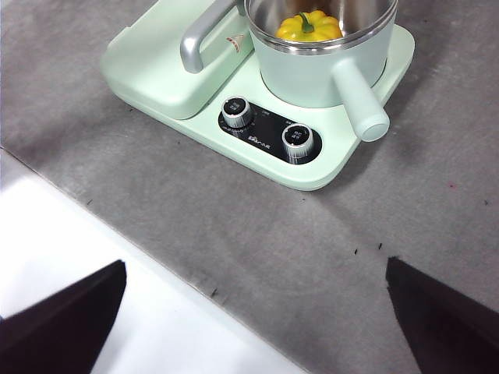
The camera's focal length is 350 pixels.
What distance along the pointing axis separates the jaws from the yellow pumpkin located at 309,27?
About 32.7 cm.
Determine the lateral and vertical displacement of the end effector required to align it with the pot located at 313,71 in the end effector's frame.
Right 5.8 cm; up 5.1 cm.
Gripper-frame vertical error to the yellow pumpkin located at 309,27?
Up 9.4 cm.
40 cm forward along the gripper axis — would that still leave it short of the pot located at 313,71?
No.
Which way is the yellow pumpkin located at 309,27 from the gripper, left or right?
Right.
